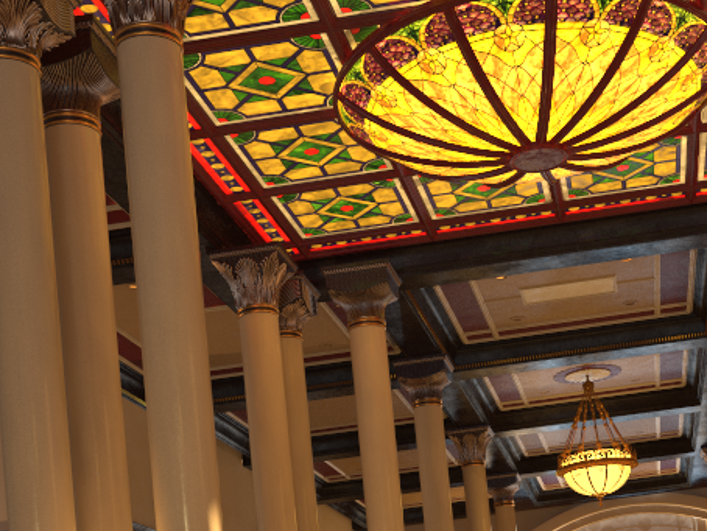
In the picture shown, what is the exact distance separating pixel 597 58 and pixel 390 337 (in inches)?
294

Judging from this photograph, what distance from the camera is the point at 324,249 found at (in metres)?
13.9

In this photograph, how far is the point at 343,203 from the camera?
1286cm

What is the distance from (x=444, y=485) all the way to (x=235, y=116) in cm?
656

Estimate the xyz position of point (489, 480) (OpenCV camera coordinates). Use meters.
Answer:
(2.39, 3.71, 24.18)

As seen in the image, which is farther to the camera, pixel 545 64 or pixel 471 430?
pixel 471 430

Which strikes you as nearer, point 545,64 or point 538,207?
point 545,64

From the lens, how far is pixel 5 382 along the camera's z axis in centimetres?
778

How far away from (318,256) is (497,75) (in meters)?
4.39

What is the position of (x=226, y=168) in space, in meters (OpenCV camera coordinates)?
(-1.04, -0.74, 12.02)

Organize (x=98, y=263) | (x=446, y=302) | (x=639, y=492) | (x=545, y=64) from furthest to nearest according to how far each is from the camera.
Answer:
(x=639, y=492) → (x=446, y=302) → (x=545, y=64) → (x=98, y=263)

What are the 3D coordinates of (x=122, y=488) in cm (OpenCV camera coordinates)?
(-141, 134, 845)

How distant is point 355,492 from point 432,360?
29.5 ft

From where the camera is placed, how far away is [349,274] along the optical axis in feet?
44.2

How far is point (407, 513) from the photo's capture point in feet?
93.5

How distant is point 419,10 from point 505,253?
439cm

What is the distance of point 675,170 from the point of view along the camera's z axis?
1265 cm

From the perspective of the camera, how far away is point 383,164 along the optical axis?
12.1 m

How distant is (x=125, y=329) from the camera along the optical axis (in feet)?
51.9

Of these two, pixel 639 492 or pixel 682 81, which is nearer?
pixel 682 81

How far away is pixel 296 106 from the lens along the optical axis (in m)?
11.1

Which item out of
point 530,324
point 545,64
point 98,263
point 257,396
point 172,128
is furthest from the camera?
point 530,324

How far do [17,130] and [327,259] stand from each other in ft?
19.8
